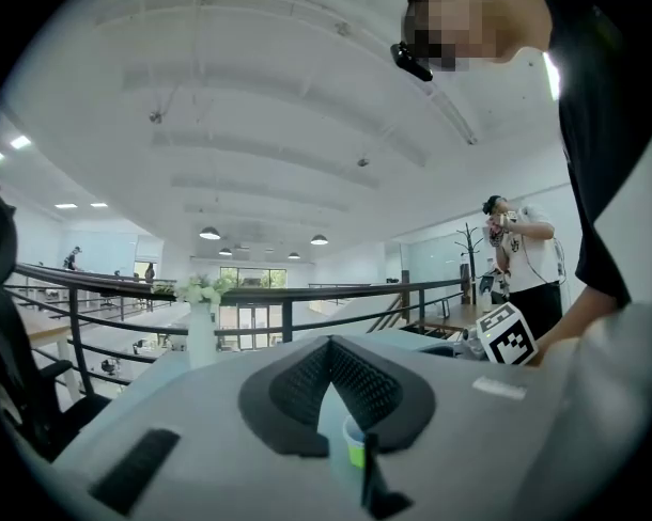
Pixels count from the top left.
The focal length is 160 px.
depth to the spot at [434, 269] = 451 centimetres.
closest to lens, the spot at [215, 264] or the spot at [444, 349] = The spot at [444, 349].
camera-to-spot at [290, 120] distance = 222 centimetres.
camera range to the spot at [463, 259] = 281 centimetres.
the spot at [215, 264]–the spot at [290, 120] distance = 582 centimetres.
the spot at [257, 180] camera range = 386 centimetres.
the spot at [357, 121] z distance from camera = 214 centimetres.
